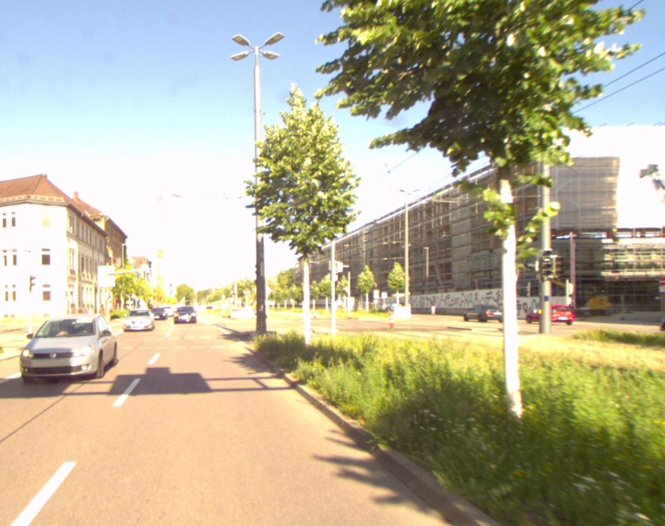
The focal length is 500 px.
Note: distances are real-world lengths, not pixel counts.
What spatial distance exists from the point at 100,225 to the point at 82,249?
843 cm

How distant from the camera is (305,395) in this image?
849 centimetres

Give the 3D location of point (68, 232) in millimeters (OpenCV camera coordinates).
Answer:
(-26758, -3489, 46382)

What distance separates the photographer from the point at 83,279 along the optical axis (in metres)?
53.2

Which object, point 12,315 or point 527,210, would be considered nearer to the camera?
point 12,315

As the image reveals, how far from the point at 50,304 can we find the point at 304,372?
145 ft

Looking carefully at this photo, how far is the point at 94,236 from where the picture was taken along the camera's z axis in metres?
60.3

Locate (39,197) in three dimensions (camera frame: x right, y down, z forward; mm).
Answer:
(-28814, -6871, 44614)

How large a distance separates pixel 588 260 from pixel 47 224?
203 feet

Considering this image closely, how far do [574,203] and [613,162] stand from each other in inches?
253

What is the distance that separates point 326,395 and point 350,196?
8.01 metres

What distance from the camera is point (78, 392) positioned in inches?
350

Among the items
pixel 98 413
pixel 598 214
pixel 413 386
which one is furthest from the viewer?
pixel 598 214

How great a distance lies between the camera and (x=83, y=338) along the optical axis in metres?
10.4

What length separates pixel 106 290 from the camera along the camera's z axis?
58.7 meters

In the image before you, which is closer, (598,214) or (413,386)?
(413,386)

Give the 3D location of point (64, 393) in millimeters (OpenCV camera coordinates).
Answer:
(-5285, 2548, 8782)

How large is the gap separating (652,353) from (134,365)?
1387cm

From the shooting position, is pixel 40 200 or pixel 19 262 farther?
pixel 19 262

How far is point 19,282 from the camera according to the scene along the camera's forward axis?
43.6m

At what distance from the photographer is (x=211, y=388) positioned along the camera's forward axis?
9.61 metres

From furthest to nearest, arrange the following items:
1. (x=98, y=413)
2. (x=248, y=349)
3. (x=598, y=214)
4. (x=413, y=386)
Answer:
(x=598, y=214)
(x=248, y=349)
(x=98, y=413)
(x=413, y=386)

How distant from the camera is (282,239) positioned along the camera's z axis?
16.2 meters
